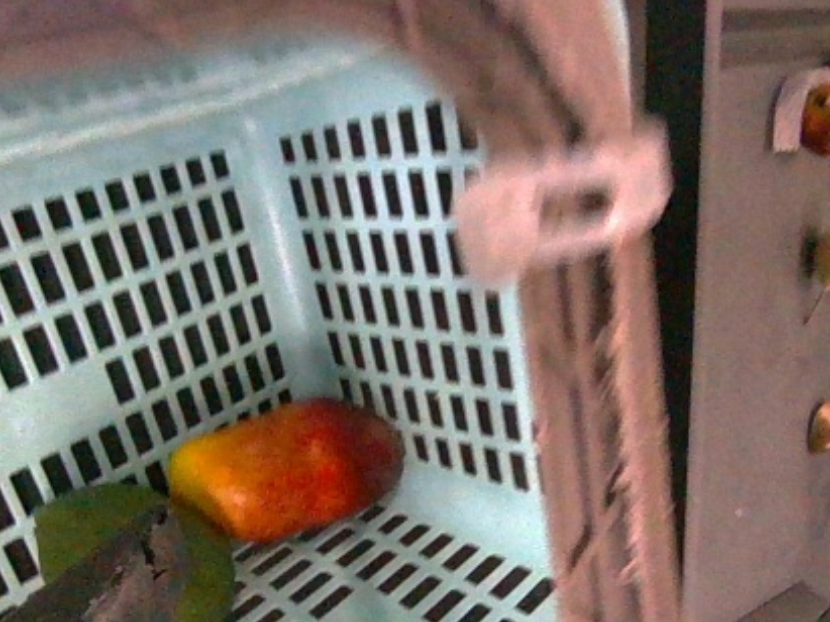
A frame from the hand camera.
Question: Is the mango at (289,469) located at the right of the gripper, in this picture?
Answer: No

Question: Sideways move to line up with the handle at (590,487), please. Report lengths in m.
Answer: right: 0.010

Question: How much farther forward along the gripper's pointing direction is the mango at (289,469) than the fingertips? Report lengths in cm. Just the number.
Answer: 22.2

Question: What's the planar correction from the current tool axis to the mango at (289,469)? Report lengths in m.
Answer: left: 0.074 / down: 0.157

